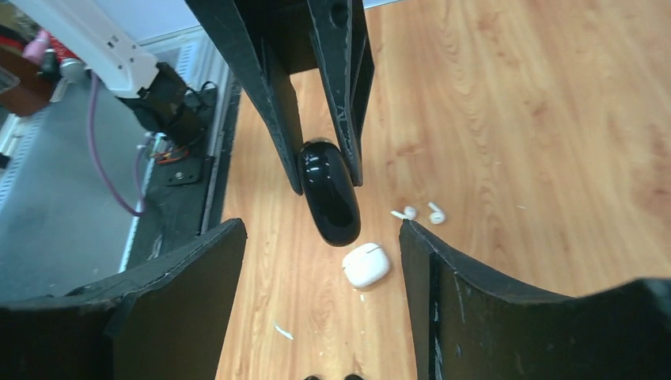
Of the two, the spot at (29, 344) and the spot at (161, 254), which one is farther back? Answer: That's the spot at (161, 254).
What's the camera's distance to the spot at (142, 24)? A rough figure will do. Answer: Around 0.76 metres.
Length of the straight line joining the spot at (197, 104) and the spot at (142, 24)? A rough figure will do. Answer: Close to 0.31 metres.
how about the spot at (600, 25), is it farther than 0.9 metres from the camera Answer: nope
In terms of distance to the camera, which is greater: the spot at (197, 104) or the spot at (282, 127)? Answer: The spot at (197, 104), by depth.
